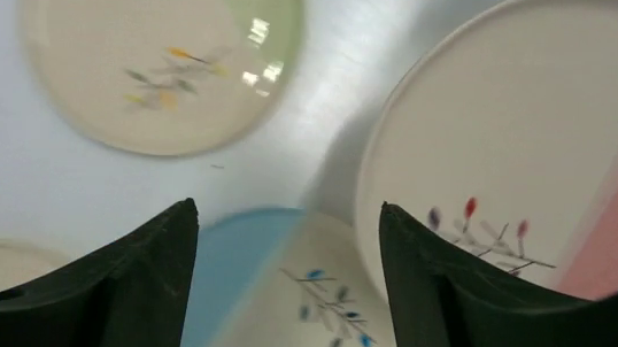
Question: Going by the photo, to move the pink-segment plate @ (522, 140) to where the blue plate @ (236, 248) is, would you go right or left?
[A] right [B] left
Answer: B

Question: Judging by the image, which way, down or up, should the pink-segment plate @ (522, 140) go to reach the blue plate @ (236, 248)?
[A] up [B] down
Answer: B

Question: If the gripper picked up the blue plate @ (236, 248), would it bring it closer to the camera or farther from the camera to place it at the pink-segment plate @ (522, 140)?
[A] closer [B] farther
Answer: A

